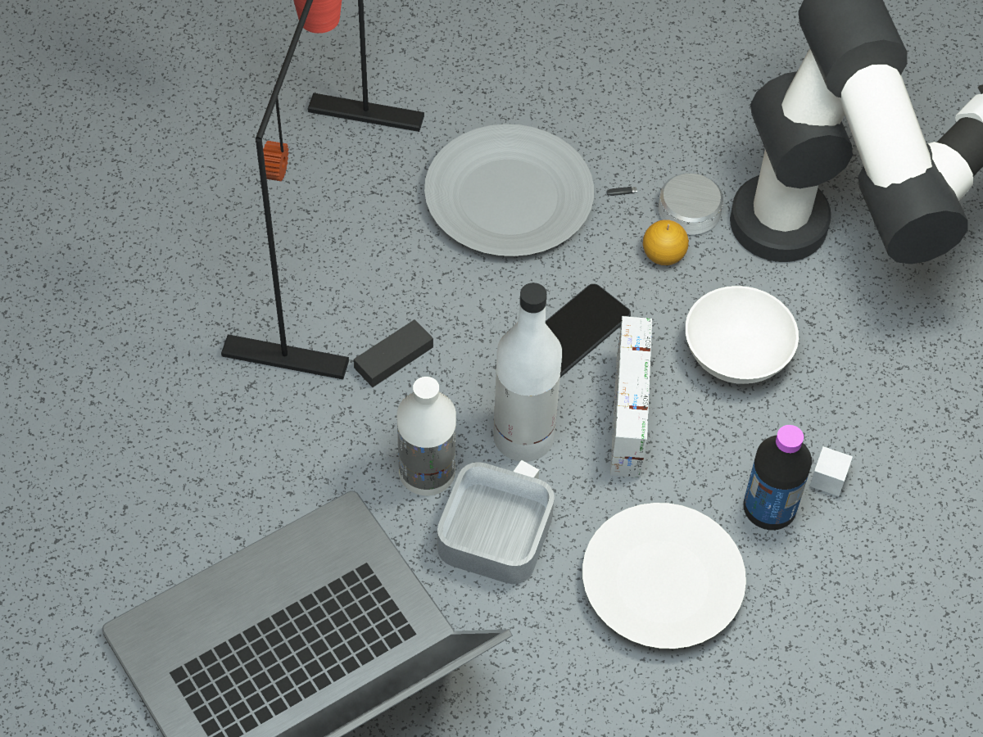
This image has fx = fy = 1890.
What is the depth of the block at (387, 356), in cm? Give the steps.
True span ≈ 10.4 cm
Endpoints: (360, 375), (426, 331)
Span in the image = √((426 - 360)² + (375 - 331)²) = 79 px
Depth = focal length · true span / span in the image = 1890 · 10.4 / 79 = 248.8 cm
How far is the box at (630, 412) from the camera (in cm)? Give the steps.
True span ≈ 19.8 cm
Endpoints: (627, 475), (636, 317)
Span in the image = √((636 - 627)² + (475 - 317)²) = 158 px
Depth = focal length · true span / span in the image = 1890 · 19.8 / 158 = 236.8 cm
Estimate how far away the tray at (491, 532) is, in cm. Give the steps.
True span ≈ 13.3 cm
Endpoints: (478, 574), (511, 471)
Span in the image = √((511 - 478)² + (574 - 471)²) = 108 px
Depth = focal length · true span / span in the image = 1890 · 13.3 / 108 = 232.8 cm
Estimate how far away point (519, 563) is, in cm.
221.1
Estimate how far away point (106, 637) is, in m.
2.186
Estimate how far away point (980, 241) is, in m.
2.549
